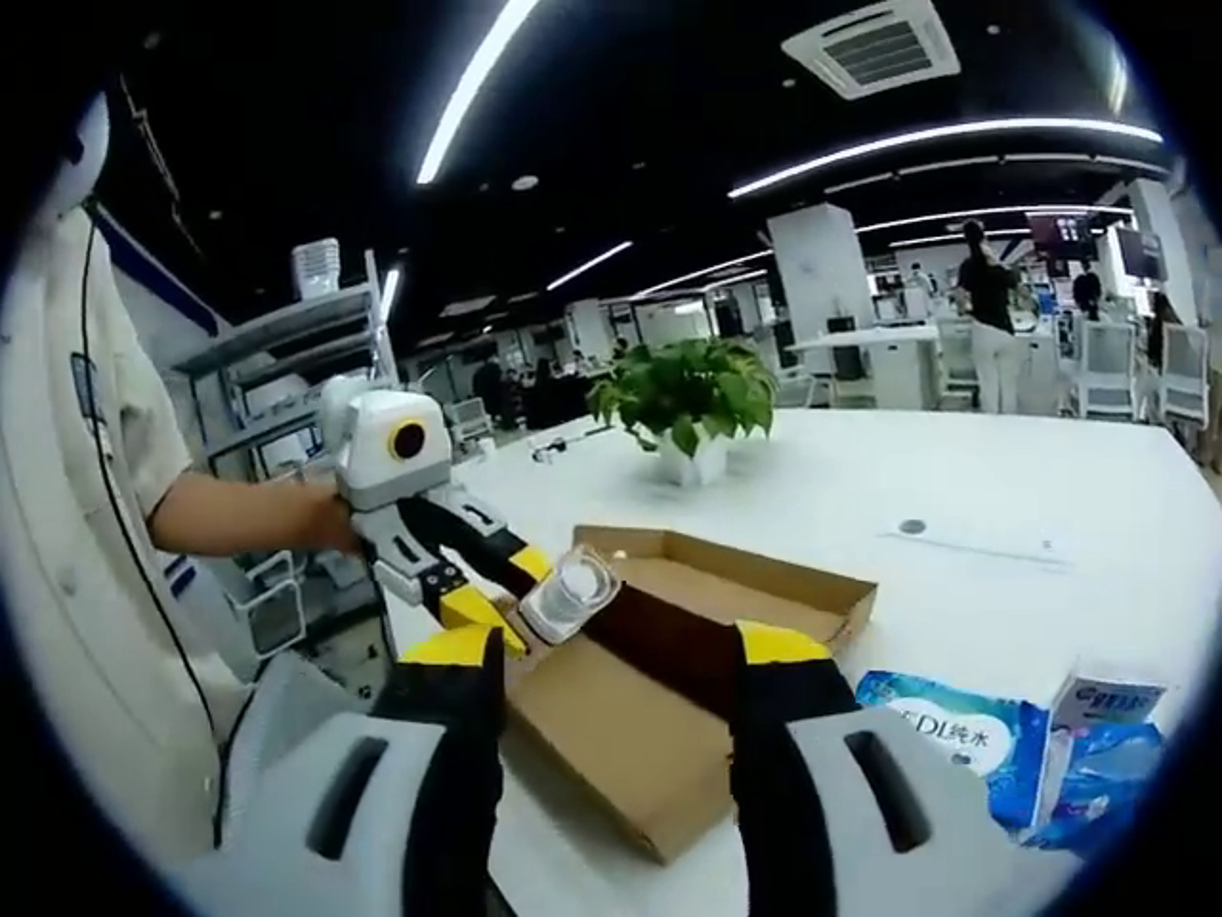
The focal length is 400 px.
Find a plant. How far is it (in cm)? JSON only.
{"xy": [711, 383], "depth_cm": 70.4}
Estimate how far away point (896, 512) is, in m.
0.473
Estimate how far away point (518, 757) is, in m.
0.273
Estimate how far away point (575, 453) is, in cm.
130.4
